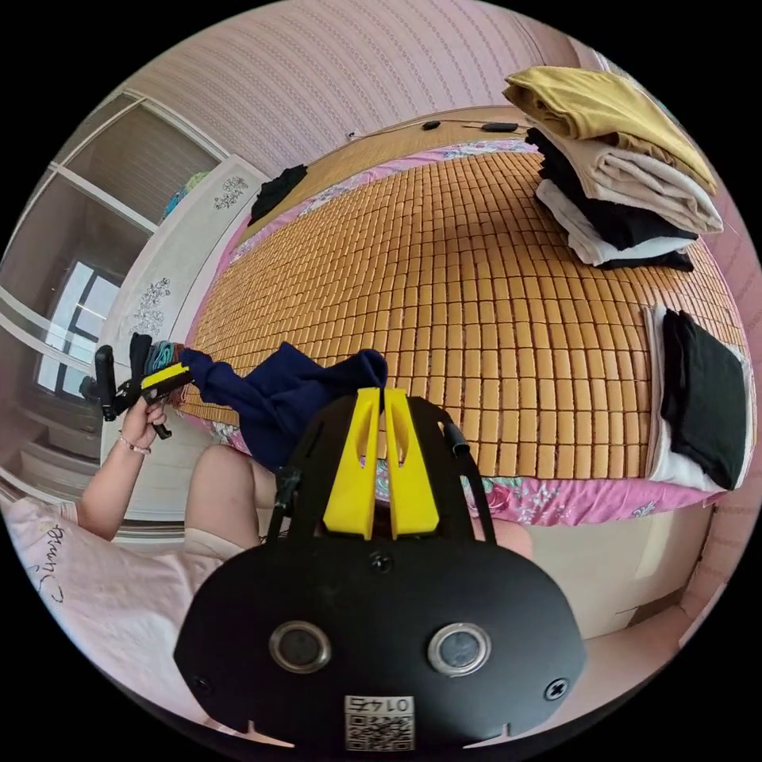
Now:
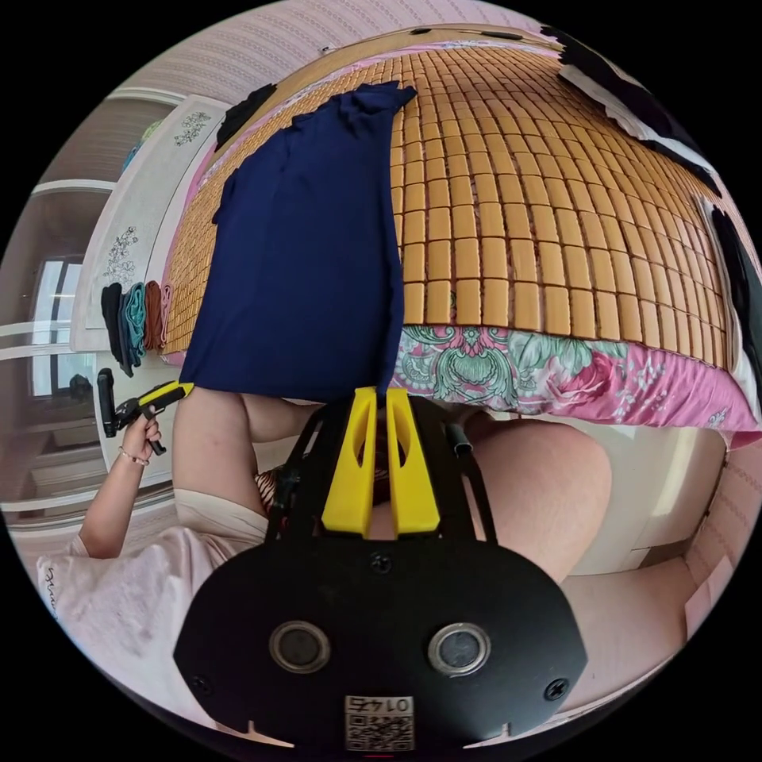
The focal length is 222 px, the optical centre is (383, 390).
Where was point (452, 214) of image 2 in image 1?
[413, 384]
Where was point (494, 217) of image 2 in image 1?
[439, 389]
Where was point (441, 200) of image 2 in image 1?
[407, 371]
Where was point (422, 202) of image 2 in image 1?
[395, 370]
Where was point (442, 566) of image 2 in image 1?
on the gripper
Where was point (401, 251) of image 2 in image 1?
hidden
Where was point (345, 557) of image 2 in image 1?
on the gripper
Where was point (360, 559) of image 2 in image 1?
on the gripper
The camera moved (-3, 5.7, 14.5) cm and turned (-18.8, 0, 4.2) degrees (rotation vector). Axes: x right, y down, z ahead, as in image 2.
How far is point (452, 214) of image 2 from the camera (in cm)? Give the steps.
Match in image 1: (413, 384)
Lens distortion: too large to triangulate
Estimated depth ≈ 18.4 cm
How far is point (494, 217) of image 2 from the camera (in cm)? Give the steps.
Match in image 1: (439, 389)
Lens distortion: too large to triangulate
Estimated depth ≈ 16.4 cm
